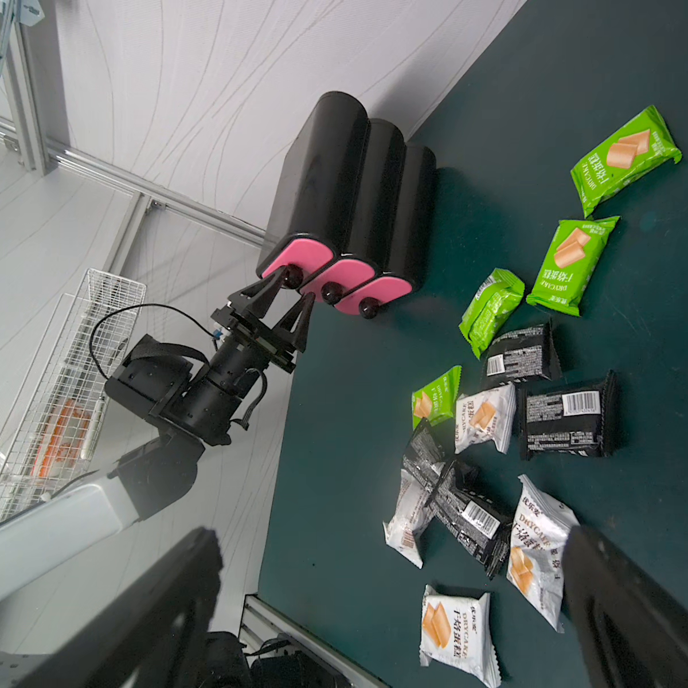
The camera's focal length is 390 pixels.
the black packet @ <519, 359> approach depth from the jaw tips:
22.2 cm
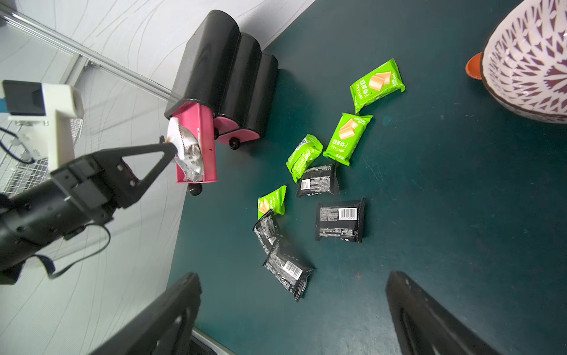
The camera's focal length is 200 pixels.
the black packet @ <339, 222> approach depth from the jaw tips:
16.0 cm
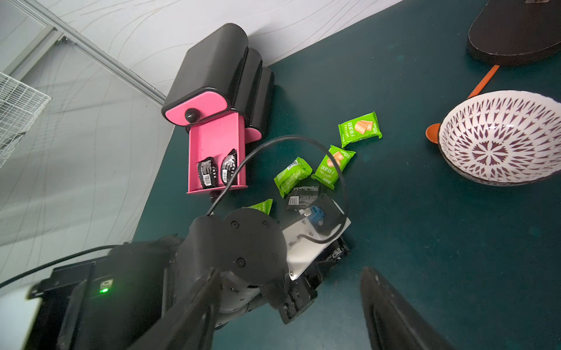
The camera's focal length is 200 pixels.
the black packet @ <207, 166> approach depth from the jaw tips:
36.1 cm
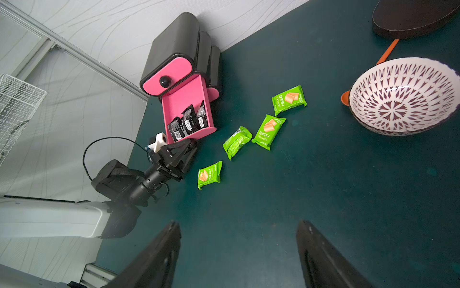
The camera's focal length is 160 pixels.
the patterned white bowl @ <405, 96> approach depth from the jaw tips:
19.8 cm
